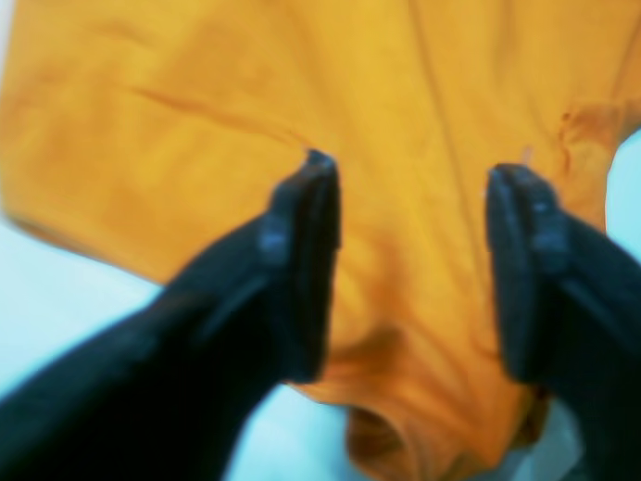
The camera sees the surface at (x=178, y=58) at a depth of 266 millimeters.
A straight line from the shirt at pixel (x=371, y=35) to the surface at (x=517, y=37) would be 77 millimeters long.
The shirt at pixel (x=371, y=35) is at a depth of 257 millimeters.
The depth of the surface at (x=144, y=76) is 267 millimeters.
As far as I can tell, the surface at (x=37, y=176) is 268 millimeters from the camera.
The surface at (x=517, y=37) appears at a camera distance of 252 millimeters.
Seen from the camera, the surface at (x=9, y=278) lies at a depth of 273 millimeters.
